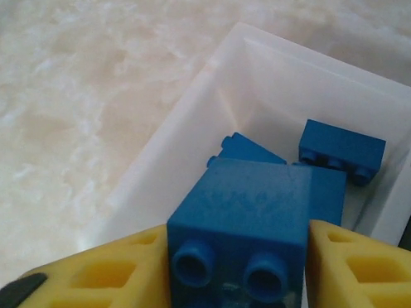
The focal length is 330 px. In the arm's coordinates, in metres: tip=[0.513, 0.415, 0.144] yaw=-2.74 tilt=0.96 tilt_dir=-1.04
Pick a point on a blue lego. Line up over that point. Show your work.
Blue lego: at (243, 216)
Spot straight below the gripper: (241, 239)
Gap right in the picture ≈ 0.004 m
Gap up in the picture ≈ 0.003 m
Picture right, in the arm's axes = (cos(yaw), sin(yaw)) = (cos(-2.74), sin(-2.74)) = (-0.920, -0.391)
Picture up, in the arm's axes = (-sin(yaw), cos(yaw)) = (0.391, -0.920)
Move = gap right · picture right + gap up · picture up = 0.004 · (-0.920, -0.391) + 0.003 · (0.391, -0.920) = (-0.003, -0.004) m
Target = tip + move = (0.513, 0.415) + (-0.003, -0.004) = (0.510, 0.411) m
Distance to move = √((-0.003)² + (-0.004)²) = 0.005 m
Lined up already (within 0.02 m)? 0.005 < 0.02, so yes
